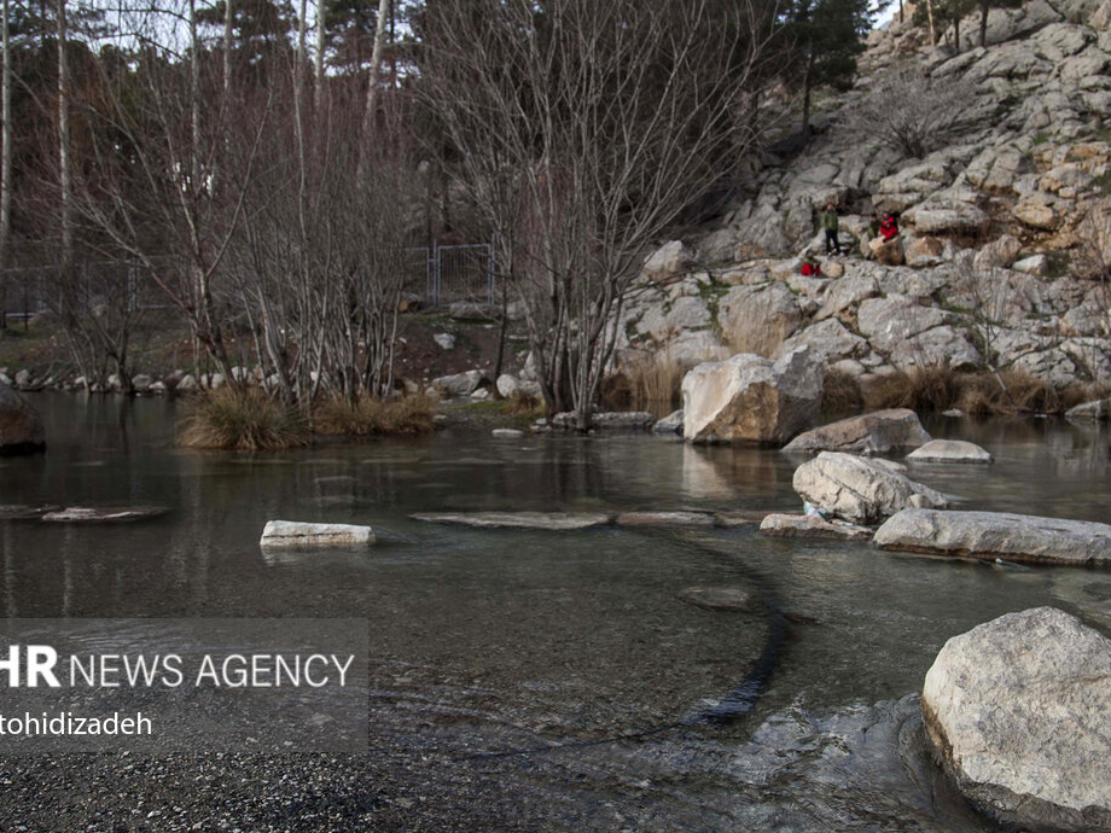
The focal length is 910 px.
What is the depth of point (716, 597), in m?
4.461
